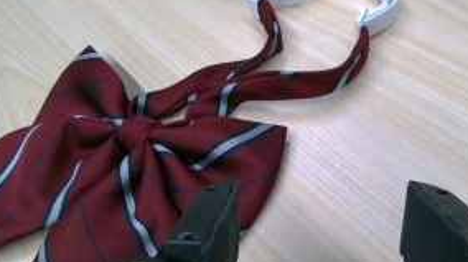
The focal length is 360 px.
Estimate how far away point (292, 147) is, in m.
0.159
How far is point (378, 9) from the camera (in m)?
0.178
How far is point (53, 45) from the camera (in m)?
0.211
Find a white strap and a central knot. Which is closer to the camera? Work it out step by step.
White strap: pixel (379, 17), depth ≈ 17.7 cm
Central knot: pixel (137, 126), depth ≈ 15.6 cm
Compare the depths: 15.6 < 17.7
Closer: central knot
